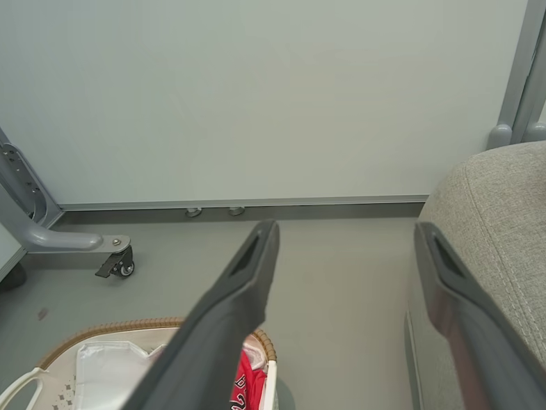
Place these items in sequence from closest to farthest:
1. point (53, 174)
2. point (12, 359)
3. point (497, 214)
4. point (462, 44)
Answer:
point (497, 214), point (462, 44), point (12, 359), point (53, 174)

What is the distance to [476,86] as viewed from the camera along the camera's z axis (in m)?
0.525

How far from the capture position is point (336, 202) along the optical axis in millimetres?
728

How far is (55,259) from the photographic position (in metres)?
0.834

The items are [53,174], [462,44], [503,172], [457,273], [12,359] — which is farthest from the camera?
[53,174]

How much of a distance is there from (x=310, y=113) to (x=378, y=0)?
210 mm

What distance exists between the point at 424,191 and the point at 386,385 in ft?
1.258

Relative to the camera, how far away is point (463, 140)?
587 mm

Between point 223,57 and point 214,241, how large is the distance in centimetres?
39.0

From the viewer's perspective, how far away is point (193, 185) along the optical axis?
763 mm

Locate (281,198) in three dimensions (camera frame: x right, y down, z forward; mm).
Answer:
(20, -15, 745)

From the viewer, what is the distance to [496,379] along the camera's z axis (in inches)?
2.16

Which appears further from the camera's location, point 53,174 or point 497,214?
point 53,174

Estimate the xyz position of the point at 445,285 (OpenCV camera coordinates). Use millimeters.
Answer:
(41, 19, 76)

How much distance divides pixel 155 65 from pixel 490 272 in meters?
0.591

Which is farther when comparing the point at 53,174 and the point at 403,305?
the point at 53,174

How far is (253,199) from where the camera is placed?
2.495ft

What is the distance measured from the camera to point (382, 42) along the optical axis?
51.3cm

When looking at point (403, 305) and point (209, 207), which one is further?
point (209, 207)

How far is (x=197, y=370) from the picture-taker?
0.069 metres

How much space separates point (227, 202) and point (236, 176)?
0.076 metres

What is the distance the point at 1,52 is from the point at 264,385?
690mm

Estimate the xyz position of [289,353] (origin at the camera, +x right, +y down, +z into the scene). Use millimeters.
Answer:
(28, 239, 550)
